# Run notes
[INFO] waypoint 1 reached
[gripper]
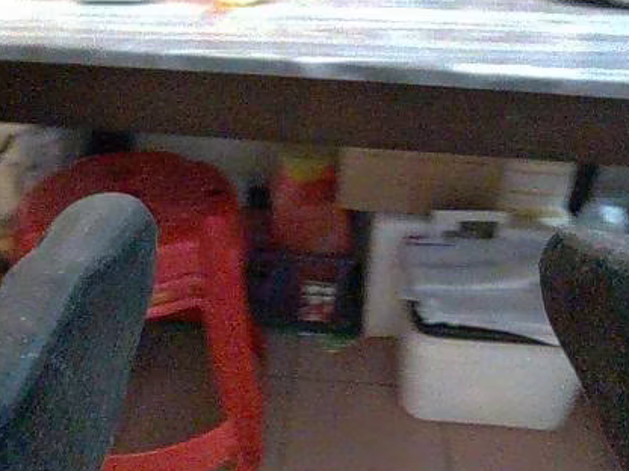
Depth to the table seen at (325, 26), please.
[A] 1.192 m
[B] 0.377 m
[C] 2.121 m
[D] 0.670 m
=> [D] 0.670 m
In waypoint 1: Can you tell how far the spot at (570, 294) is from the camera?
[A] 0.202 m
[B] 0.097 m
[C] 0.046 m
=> [B] 0.097 m
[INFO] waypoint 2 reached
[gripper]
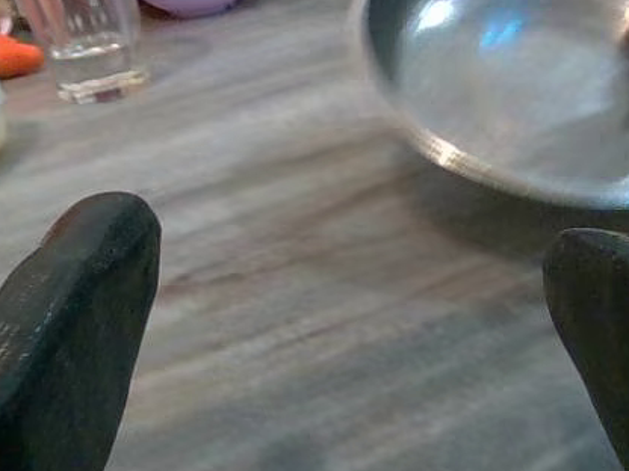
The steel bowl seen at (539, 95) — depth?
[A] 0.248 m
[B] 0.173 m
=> [A] 0.248 m
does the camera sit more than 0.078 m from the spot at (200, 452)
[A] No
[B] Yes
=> [B] Yes
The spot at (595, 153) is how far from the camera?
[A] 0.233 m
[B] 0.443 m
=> [A] 0.233 m
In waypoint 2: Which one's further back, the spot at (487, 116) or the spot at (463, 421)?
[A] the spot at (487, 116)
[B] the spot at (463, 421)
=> [A] the spot at (487, 116)
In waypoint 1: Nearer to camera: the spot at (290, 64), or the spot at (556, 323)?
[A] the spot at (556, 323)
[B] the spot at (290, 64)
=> [A] the spot at (556, 323)
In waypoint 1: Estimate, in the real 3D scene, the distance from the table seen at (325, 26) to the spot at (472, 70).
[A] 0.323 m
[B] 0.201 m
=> [B] 0.201 m
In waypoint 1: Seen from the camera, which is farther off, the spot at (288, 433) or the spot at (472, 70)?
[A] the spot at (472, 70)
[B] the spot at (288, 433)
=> [B] the spot at (288, 433)
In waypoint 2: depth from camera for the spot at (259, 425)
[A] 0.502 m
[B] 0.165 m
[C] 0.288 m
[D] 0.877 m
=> [B] 0.165 m
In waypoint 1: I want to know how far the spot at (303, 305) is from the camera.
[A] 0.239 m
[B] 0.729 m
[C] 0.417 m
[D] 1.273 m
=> [D] 1.273 m
